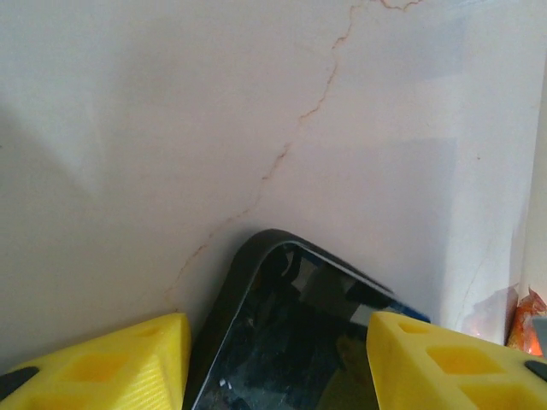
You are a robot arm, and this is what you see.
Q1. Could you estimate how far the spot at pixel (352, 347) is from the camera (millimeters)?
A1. 135

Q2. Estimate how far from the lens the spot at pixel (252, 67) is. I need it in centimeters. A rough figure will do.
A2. 11

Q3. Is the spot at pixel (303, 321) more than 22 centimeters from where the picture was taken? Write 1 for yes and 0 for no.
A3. 0

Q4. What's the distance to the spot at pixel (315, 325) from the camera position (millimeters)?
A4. 119

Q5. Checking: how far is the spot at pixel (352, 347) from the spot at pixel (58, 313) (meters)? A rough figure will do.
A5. 0.11

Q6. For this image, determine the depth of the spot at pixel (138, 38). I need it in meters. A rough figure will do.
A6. 0.08

